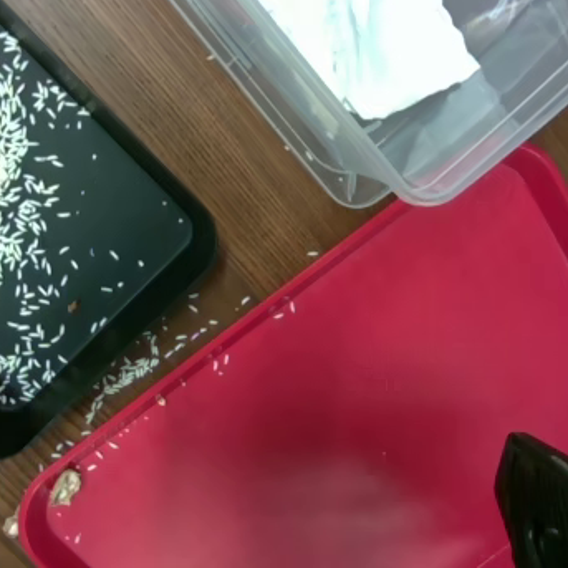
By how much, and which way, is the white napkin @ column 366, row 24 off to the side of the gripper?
6.9 cm right
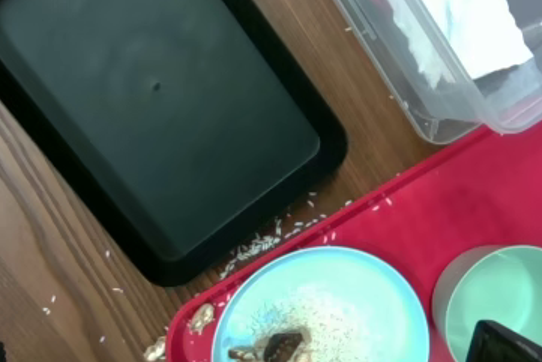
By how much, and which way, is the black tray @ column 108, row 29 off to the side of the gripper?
10.1 cm left
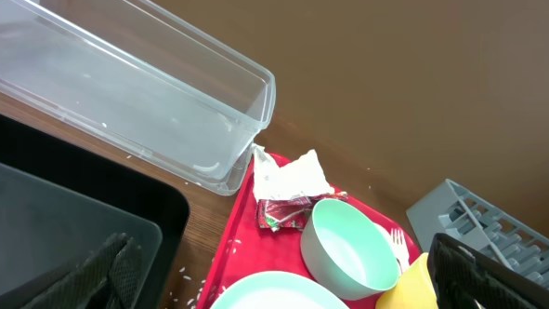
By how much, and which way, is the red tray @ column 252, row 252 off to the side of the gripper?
3.4 cm left
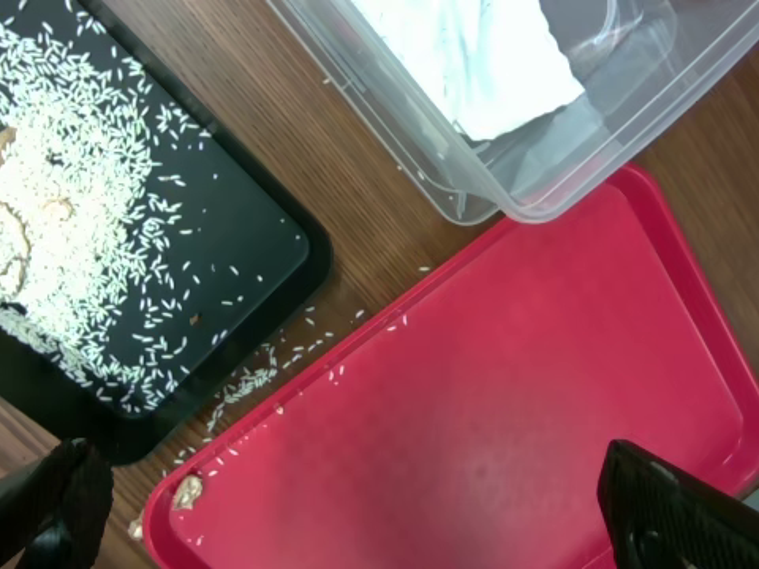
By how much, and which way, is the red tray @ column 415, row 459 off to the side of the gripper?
4.3 cm right
